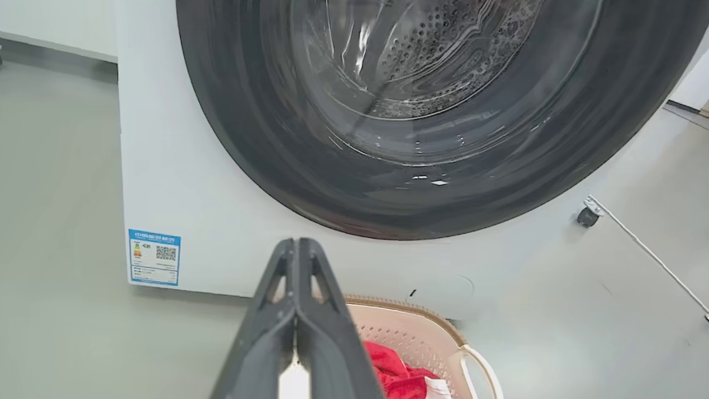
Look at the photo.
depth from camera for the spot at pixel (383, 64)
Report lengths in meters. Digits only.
0.463
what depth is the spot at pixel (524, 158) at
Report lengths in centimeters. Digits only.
50.6
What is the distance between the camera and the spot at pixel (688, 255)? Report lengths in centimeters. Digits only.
151.3
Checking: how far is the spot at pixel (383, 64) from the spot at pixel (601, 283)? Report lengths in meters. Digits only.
0.997
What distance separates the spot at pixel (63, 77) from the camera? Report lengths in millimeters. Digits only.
1014
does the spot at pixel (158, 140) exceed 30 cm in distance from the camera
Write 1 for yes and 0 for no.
1
